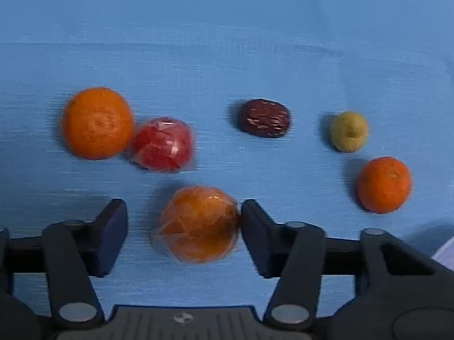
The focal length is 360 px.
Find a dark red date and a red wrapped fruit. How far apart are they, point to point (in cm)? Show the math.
Dark red date: at (265, 118), depth ~ 20.7 cm
Red wrapped fruit: at (164, 143), depth ~ 17.6 cm
Difference in the image plane ~ 5.8 cm
Depth difference = 20.7 - 17.6 = 3.1 cm
Straight-line distance = sqrt(difference in the image plane**2 + depth difference**2) = sqrt(5.8**2 + 3.1**2) = 6.6 cm
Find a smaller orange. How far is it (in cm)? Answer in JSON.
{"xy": [384, 184], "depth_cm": 19.2}
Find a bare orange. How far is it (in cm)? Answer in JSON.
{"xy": [98, 130], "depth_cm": 17.2}
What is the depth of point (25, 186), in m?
0.178
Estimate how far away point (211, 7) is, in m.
0.255
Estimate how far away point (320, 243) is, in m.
0.090
